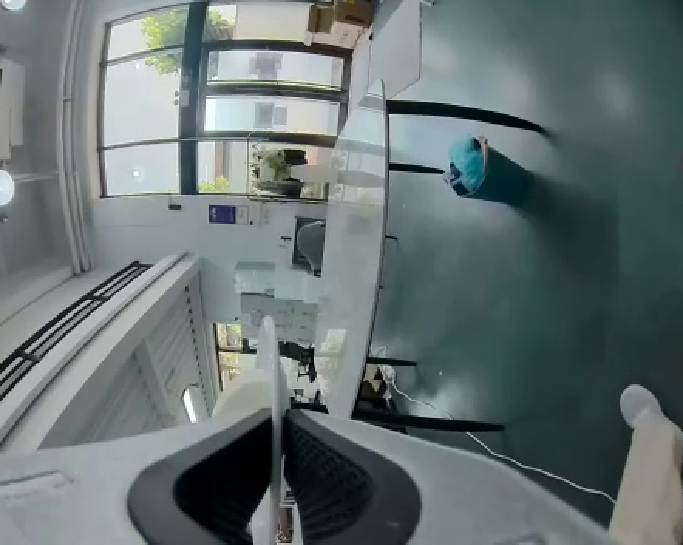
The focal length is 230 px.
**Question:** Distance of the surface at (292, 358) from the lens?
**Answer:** roughly 4.33 m

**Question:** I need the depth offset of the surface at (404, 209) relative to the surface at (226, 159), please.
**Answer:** roughly -1.49 m

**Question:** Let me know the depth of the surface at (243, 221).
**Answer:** roughly 3.48 m

